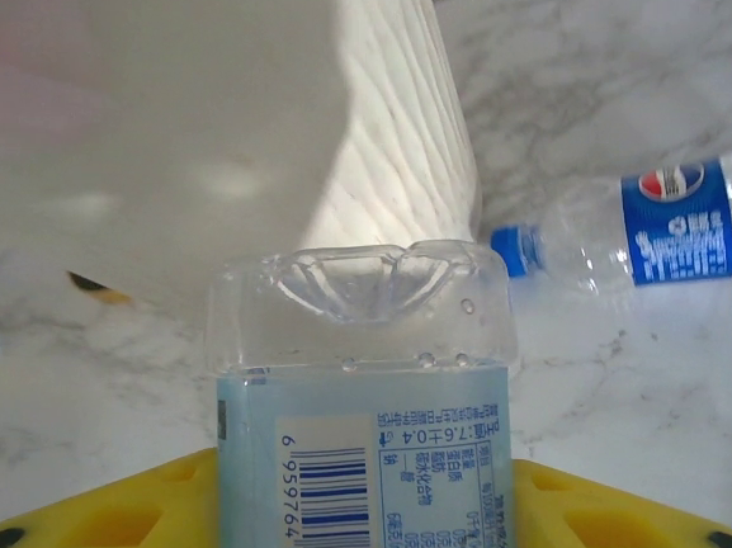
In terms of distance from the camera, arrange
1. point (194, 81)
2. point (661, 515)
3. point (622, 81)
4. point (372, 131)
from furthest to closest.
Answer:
point (622, 81), point (372, 131), point (194, 81), point (661, 515)

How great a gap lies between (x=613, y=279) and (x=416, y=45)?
0.487 feet

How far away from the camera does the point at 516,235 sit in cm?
27.8

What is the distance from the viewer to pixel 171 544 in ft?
0.198

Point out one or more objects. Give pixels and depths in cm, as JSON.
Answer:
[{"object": "blue label", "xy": [651, 223], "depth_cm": 22.9}]

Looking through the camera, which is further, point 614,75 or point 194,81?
point 614,75

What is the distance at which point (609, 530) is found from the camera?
70 millimetres

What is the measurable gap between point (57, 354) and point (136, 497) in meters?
0.474

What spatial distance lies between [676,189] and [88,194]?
238 millimetres

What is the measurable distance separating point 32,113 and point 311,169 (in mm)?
86

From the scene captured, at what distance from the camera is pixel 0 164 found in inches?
4.97

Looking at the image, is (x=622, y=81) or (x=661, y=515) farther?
(x=622, y=81)

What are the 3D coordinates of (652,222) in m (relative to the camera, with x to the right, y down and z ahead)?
(0.132, -0.024, 0.229)

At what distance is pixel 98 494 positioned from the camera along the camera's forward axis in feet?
0.238

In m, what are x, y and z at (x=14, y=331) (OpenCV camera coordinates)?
(-0.367, 0.060, 0.515)

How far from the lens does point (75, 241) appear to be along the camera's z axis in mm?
167

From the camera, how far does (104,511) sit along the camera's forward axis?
69 millimetres

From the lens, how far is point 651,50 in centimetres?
34.0
